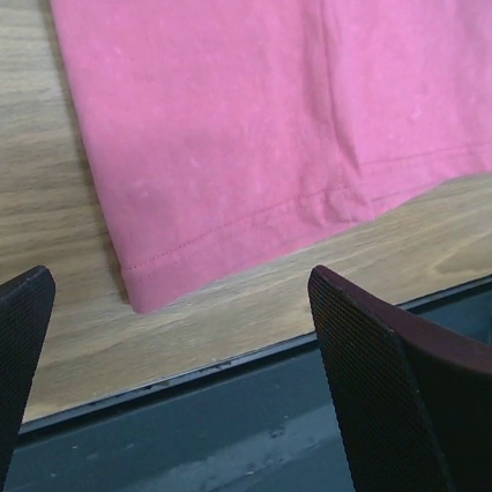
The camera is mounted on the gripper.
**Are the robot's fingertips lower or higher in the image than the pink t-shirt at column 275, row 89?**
Lower

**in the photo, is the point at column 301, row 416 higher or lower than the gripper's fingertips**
Lower

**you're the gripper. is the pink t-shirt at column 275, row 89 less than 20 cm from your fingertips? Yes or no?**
Yes

